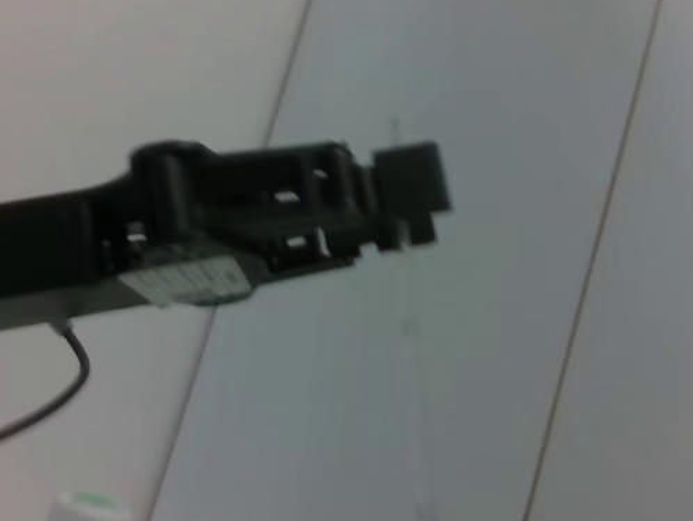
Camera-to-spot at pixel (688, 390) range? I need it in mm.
~485 mm
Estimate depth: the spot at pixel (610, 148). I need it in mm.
~575 mm
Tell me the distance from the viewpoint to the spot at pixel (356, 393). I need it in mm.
~661 mm
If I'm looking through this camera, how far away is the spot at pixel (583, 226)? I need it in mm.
~568 mm
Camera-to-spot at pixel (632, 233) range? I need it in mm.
~545 mm
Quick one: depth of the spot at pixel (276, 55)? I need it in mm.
~871 mm
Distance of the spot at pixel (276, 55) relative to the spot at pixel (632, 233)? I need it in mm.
~458 mm
